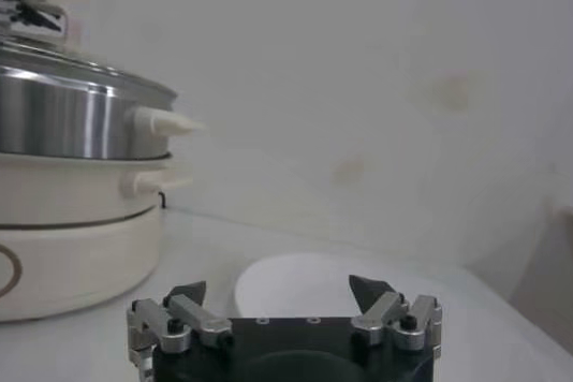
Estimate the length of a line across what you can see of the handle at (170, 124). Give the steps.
True size ~ 5.8 cm
Edge pixels: (134, 117), (194, 129)
Apparent size = sqrt((194 - 134)**2 + (129 - 117)**2) = 61 px
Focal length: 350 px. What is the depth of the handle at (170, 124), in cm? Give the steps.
Depth = focal length * true size / apparent size = 350 * 5.8 / 61 = 33.3 cm
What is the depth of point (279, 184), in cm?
70.4
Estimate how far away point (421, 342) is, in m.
0.15
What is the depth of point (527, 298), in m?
0.69
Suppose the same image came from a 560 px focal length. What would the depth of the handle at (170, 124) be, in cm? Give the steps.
Depth = focal length * true size / apparent size = 560 * 5.8 / 61 = 53.2 cm
